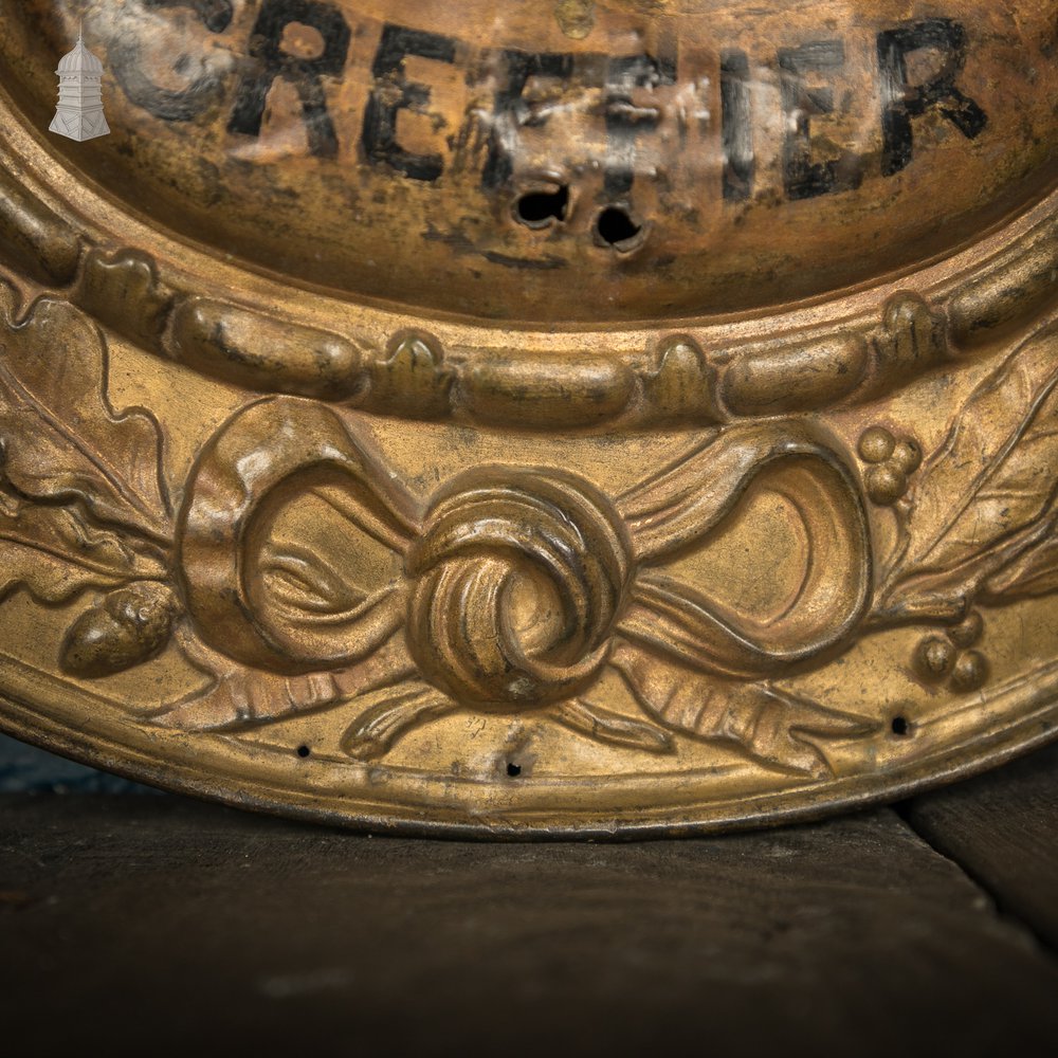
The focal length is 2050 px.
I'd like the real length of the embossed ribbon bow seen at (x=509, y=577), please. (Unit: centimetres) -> 8.7
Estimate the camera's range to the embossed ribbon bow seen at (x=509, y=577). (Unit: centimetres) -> 25.5
